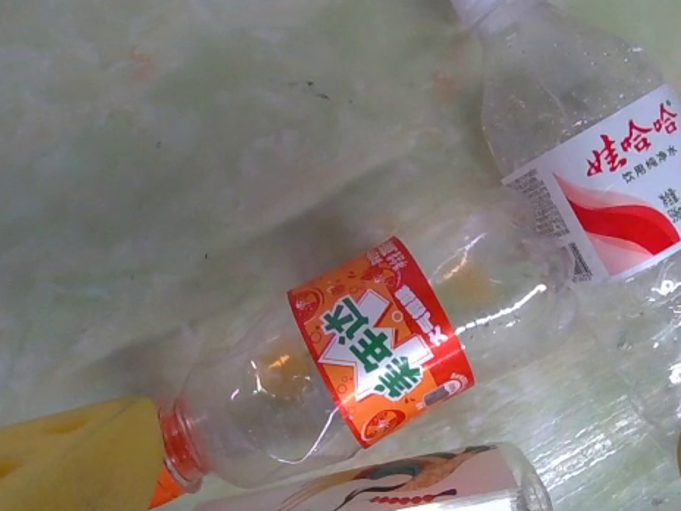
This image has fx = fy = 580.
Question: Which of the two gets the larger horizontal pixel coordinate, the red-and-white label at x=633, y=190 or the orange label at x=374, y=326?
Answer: the red-and-white label

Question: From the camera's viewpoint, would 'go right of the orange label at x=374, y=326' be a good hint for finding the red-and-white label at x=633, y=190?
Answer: yes

